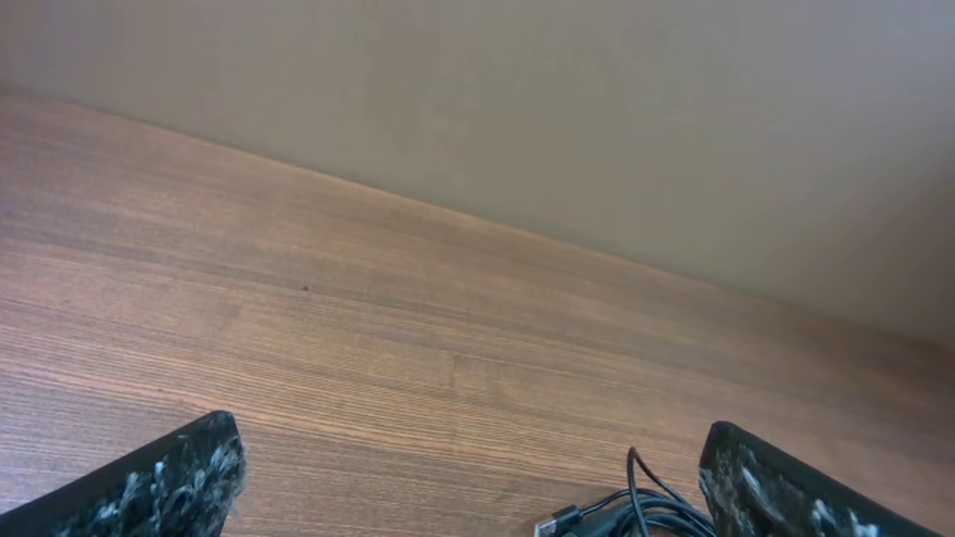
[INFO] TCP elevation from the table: 6.9 inches.
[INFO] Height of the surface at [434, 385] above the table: 0.0 inches.
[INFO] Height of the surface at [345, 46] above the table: 5.9 inches.
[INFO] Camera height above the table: 9.7 inches.
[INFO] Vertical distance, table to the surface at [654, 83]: 8.8 inches.
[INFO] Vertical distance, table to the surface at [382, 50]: 6.2 inches.
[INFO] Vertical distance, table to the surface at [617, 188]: 3.6 inches.
